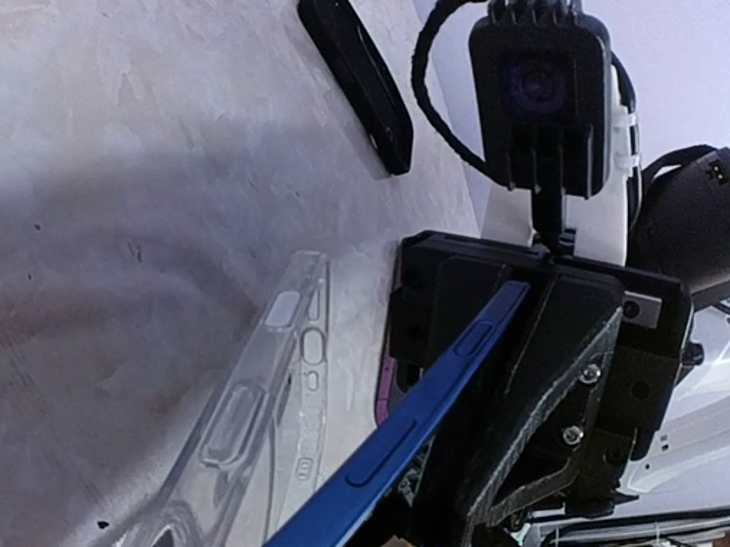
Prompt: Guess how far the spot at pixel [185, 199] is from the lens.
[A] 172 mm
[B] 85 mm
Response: A

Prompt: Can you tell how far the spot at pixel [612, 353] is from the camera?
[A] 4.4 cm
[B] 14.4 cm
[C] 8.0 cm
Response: B

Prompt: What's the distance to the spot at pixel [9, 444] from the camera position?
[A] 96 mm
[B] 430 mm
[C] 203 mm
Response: A

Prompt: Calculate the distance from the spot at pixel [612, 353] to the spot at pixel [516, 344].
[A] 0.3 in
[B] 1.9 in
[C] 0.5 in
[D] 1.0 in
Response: B

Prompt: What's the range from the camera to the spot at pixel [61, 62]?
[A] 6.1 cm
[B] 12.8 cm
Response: B

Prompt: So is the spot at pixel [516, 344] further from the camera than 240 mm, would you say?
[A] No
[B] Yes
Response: A

